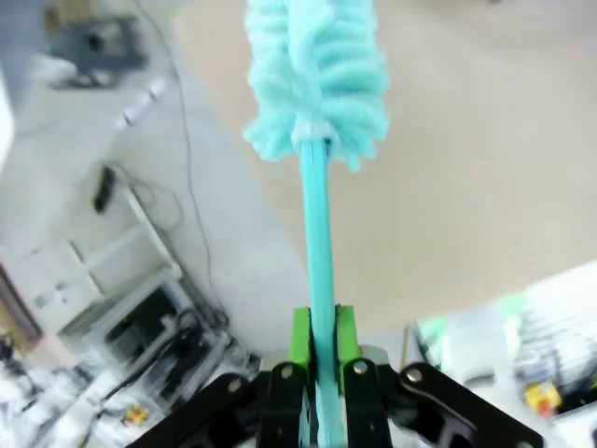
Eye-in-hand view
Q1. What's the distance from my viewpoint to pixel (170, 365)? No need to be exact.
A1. 1.64m

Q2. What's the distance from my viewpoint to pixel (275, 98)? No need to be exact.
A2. 0.14m

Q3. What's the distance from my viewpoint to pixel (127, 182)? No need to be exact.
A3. 1.71m

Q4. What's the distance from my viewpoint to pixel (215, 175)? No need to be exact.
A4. 1.51m

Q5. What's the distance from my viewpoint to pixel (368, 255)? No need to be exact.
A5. 0.48m

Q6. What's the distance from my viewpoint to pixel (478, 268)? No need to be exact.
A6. 0.44m

